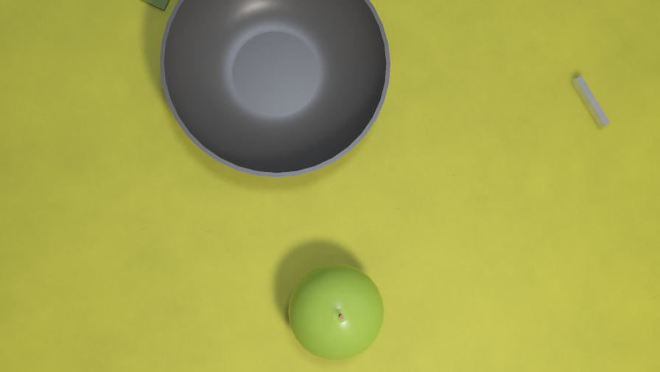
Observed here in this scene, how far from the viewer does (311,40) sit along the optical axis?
583 millimetres

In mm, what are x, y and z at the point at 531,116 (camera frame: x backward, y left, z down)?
(-597, -156, -54)

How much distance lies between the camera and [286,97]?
0.579m

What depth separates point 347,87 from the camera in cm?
57.7

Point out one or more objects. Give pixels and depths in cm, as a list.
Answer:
- bowl [275,80]: 57.9 cm

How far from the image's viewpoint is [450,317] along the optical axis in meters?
0.579

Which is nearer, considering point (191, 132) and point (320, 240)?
point (191, 132)

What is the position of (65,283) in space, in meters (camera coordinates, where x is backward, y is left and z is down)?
(-0.559, 0.192, 0.070)

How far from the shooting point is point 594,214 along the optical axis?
1.951 feet

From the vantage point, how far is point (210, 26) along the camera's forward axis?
569mm

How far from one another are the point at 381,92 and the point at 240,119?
0.108m

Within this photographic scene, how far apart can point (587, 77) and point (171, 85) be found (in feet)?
1.049

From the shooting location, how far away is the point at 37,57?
0.570m

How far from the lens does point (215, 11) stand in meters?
0.568

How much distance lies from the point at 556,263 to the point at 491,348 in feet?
0.269

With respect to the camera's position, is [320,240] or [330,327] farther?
[320,240]

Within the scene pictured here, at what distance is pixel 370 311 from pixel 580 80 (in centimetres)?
24.6
